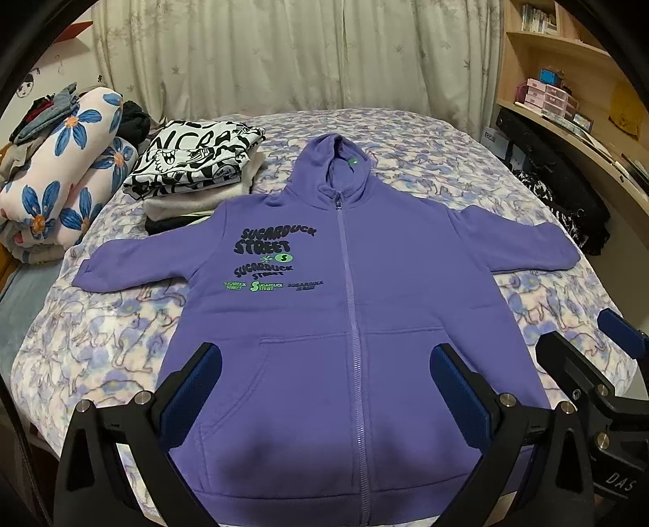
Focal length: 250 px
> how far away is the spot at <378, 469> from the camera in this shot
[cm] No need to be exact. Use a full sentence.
The spot at <378, 469> lies at roughly 18 centimetres from the camera.
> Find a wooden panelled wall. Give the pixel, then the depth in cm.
I'd need a view that shows the wooden panelled wall, and this one doesn't.
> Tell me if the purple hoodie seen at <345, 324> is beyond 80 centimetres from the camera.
no
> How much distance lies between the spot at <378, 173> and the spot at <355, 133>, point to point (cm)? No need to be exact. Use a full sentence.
Going straight from the spot at <378, 173> to the spot at <355, 133> covers 33 centimetres.
